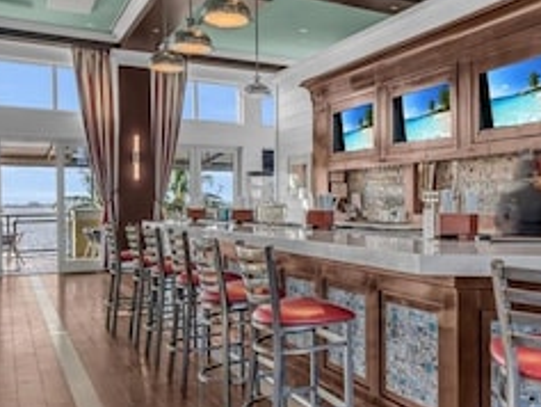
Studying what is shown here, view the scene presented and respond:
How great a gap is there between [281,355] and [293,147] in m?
8.03

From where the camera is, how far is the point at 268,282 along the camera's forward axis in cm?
305

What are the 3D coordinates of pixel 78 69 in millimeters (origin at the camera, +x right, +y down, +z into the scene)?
(-3191, -2323, 11090)

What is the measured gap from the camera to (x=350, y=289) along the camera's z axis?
3512 mm

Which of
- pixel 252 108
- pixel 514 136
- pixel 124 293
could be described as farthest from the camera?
pixel 252 108

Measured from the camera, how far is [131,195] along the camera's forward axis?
37.7 ft

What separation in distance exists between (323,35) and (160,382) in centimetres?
699

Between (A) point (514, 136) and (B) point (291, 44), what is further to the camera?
(B) point (291, 44)

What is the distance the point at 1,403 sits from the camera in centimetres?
435

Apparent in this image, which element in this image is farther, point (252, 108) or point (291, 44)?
point (252, 108)

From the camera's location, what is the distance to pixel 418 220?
690cm

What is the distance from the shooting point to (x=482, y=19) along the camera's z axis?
5.65 metres

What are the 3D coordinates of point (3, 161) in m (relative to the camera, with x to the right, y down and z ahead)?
(-4.46, -0.74, 11.28)

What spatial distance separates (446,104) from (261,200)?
7.80ft

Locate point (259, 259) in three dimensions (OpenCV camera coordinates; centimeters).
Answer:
(-3, 28, 311)

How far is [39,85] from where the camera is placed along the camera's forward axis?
11.5 metres

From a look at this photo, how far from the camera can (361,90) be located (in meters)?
8.11

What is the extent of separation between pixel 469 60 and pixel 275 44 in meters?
5.37

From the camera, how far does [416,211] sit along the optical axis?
7.23m

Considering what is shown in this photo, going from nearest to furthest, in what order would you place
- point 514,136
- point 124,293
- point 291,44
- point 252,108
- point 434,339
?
point 434,339, point 514,136, point 124,293, point 291,44, point 252,108

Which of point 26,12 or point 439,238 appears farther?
point 26,12

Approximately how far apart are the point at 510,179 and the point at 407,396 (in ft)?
12.0

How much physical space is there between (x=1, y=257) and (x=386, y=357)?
9560 mm
